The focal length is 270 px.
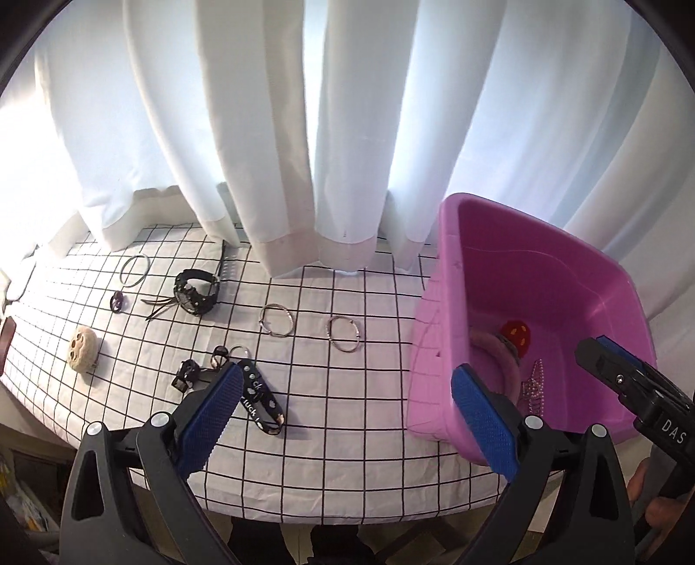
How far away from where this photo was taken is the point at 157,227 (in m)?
0.43

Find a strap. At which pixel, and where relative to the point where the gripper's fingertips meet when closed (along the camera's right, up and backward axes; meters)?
(261, 398), offset (-0.101, -0.091, -0.153)

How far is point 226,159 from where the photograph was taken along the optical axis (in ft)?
0.78

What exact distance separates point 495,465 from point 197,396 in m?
0.10

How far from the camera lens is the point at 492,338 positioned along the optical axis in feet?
1.10

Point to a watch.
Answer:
(196, 291)

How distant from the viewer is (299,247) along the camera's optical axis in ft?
1.20

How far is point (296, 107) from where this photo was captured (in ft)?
0.66

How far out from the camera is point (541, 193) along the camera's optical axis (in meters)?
0.26

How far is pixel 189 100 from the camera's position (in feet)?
0.67

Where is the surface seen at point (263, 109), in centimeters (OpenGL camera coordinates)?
(-8.0, 17.2, -20.1)

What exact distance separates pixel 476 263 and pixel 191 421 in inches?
13.15

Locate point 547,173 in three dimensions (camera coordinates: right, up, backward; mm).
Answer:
(248, 146, -239)

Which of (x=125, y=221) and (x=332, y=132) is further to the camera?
(x=125, y=221)

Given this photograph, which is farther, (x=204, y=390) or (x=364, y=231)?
(x=364, y=231)

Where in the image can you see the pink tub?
(439, 304)

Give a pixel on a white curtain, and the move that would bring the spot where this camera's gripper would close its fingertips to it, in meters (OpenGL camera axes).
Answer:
[348,131], offset (0.000, 0.185, -0.089)

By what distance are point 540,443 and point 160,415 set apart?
11.9 cm

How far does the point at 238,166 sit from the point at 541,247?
37.2cm

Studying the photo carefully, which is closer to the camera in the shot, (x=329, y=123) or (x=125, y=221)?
(x=329, y=123)

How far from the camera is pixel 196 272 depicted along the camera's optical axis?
34.7 centimetres
